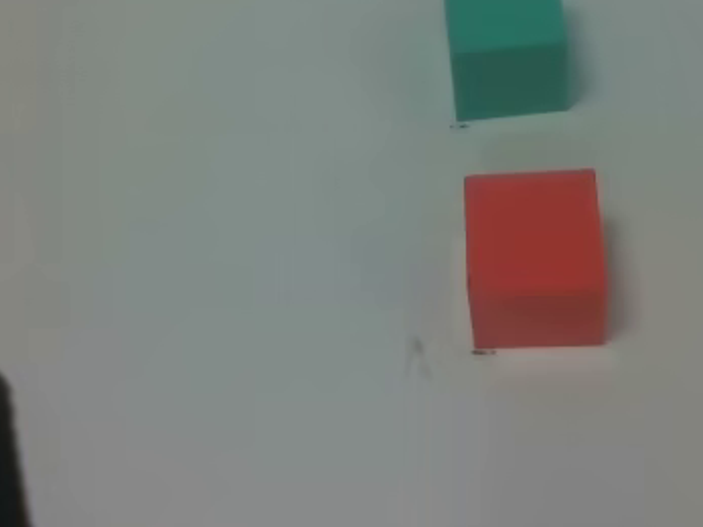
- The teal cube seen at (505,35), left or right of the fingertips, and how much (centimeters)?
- right: 3.7 centimeters
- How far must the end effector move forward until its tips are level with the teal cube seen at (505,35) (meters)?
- about 0.274 meters
